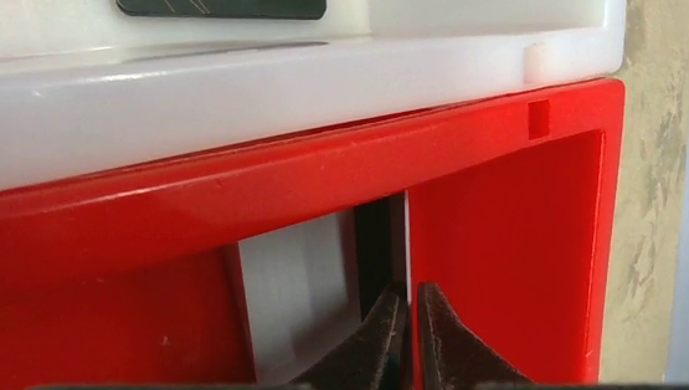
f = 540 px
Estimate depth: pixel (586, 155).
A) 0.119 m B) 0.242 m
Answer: A
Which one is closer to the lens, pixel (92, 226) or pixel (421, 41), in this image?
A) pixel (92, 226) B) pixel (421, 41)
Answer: A
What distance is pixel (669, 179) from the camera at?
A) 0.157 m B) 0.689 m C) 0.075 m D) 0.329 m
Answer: D
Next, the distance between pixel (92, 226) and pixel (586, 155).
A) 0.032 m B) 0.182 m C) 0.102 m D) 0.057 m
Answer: C
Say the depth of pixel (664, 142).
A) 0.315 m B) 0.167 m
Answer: A
